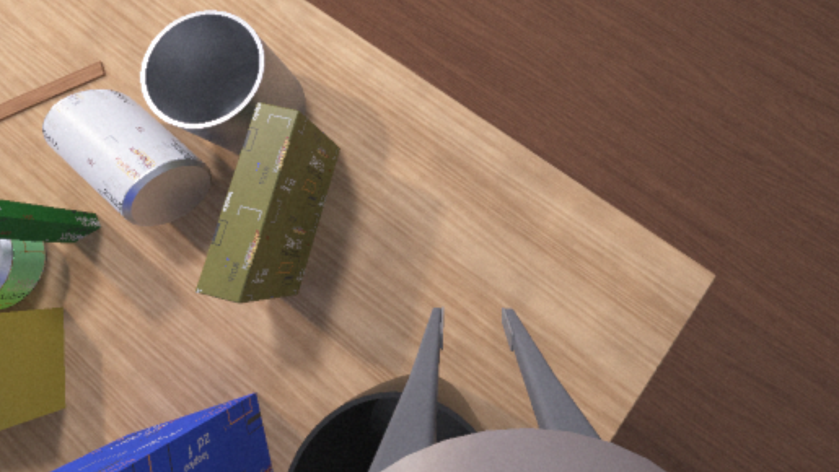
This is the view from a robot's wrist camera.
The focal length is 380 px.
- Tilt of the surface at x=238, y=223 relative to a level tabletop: 0 deg
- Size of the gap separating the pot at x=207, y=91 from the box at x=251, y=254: 1.5 cm
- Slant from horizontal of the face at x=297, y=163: 90 deg
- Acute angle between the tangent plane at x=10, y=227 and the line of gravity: 0 deg
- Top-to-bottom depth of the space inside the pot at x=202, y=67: 7.2 cm
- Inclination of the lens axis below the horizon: 81 deg
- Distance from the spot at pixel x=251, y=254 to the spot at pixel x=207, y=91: 20.9 cm
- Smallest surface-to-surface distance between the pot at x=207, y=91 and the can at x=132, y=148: 1.5 cm
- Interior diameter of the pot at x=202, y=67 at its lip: 9.5 cm
